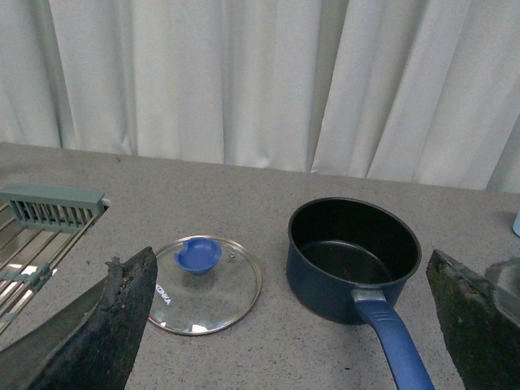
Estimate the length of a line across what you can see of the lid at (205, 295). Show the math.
Actual span ≈ 12.3 cm
Edges: (201, 334), (212, 236)
Apparent span = √((212 − 201)² + (334 − 236)²) = 99 px
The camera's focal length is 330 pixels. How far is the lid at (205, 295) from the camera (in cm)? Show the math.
Distance from the camera = focal length × actual span ÷ apparent span = 330 × 12.3 ÷ 99 = 41.0 cm
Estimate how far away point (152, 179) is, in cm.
67.0
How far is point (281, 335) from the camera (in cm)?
38.4
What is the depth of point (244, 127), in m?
0.696
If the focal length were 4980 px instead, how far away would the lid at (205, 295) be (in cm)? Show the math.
Distance from the camera = focal length × actual span ÷ apparent span = 4980 × 12.3 ÷ 99 = 618.7 cm
